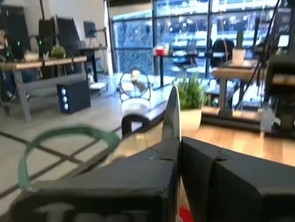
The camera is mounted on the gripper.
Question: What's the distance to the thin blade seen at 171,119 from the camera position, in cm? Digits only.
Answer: 13.0

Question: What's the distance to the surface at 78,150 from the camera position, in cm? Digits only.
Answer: 226.0

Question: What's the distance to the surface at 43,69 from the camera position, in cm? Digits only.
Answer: 337.6

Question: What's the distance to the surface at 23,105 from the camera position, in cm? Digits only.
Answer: 308.2

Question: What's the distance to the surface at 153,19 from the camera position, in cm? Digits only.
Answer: 477.3

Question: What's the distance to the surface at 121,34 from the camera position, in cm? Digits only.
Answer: 527.8

